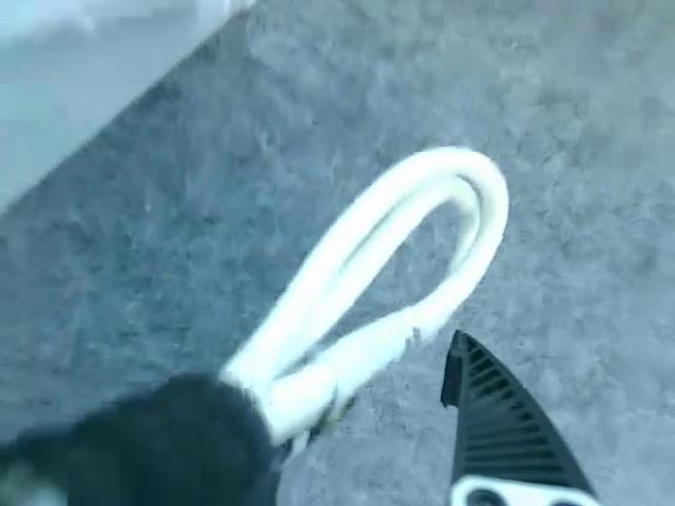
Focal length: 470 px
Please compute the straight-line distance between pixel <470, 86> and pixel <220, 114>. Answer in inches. I'd say 3.9 in.
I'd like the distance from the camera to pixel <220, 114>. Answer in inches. Depth: 7.0 in.
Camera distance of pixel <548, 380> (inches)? Close to 6.7 in.
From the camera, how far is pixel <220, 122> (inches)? I'd estimate 7.0 in.
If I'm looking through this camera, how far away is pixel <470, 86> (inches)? I'd estimate 7.5 in.
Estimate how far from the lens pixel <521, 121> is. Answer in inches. I'd estimate 7.5 in.
